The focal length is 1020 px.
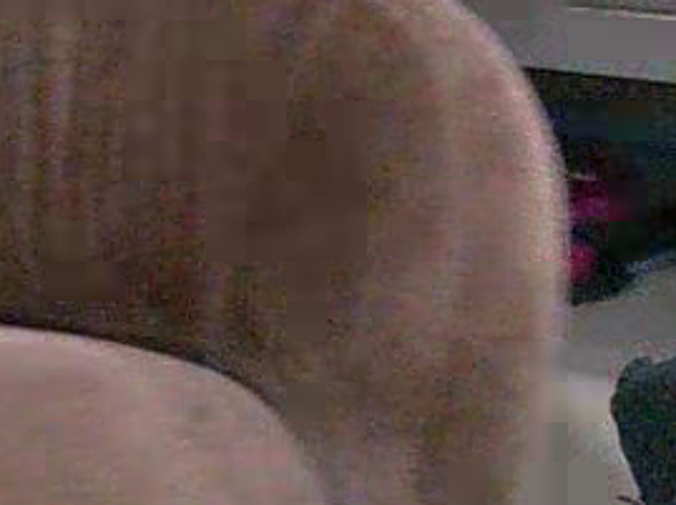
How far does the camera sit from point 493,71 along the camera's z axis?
69.8 cm

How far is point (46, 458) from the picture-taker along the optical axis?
0.699m

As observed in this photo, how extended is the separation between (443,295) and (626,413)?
499mm

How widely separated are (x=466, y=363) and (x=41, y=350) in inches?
15.72

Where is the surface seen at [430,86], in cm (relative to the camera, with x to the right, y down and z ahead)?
(5.9, -10.8, 68.6)

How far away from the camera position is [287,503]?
0.698m

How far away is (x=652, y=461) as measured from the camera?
104 mm

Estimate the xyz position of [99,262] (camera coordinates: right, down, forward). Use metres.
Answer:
(-0.200, 0.008, 0.833)

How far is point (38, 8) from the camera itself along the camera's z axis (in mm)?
822

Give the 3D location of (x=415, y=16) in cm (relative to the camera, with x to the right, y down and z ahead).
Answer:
(5.2, -16.6, 73.5)

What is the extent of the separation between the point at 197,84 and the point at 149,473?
0.993 feet

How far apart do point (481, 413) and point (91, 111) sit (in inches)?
16.29

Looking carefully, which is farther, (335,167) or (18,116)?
(18,116)

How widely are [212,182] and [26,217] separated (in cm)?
16.8

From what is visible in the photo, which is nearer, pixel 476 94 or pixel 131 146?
pixel 476 94

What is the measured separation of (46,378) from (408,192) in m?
0.341

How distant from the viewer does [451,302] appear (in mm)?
603

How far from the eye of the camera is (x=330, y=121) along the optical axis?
72.7 centimetres

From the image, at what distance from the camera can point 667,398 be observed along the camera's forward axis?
0.100 meters

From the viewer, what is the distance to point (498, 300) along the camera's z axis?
0.597m
